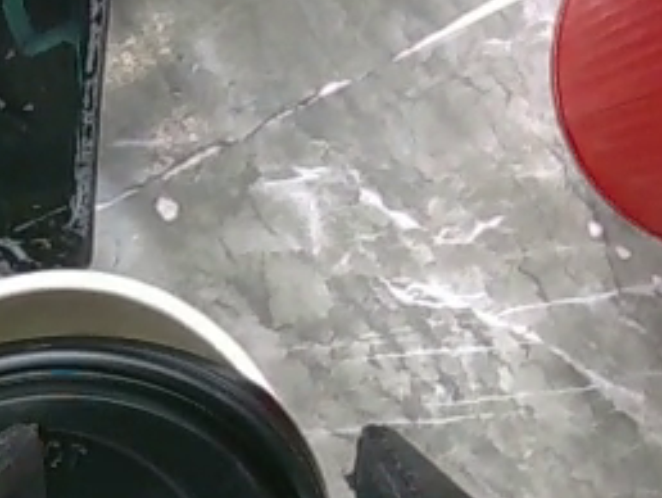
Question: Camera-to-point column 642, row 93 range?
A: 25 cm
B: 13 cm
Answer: A

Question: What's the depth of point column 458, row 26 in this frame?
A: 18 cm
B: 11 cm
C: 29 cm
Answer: C

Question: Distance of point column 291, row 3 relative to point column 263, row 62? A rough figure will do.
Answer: 2 cm

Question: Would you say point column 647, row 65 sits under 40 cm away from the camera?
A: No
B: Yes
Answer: B

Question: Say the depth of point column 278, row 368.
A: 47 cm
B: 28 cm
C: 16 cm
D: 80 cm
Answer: B

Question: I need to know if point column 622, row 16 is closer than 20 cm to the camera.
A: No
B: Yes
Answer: A

